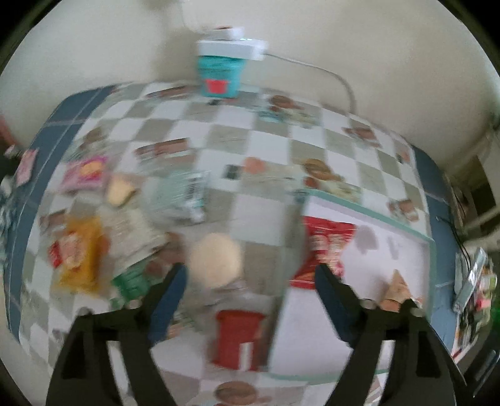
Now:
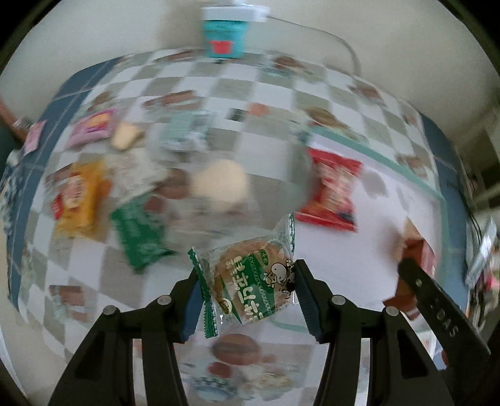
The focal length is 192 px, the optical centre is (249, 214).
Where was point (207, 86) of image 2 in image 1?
[201, 135]
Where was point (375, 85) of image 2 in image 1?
[370, 122]
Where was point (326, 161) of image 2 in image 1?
[321, 230]
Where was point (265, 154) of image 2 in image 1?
[260, 218]
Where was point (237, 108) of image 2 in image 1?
[232, 164]
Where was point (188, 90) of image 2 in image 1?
[182, 138]
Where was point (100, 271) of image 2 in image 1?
hidden
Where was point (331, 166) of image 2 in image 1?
[325, 235]
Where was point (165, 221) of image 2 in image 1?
hidden
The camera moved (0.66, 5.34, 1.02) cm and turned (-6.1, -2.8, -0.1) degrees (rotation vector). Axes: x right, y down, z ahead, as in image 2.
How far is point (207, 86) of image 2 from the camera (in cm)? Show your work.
In image 1: (201, 135)
Lens distortion: too large to triangulate
Depth ≈ 25.8 cm
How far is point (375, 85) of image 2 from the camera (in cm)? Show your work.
In image 1: (370, 122)
Lens distortion: too large to triangulate
Depth ≈ 30.3 cm
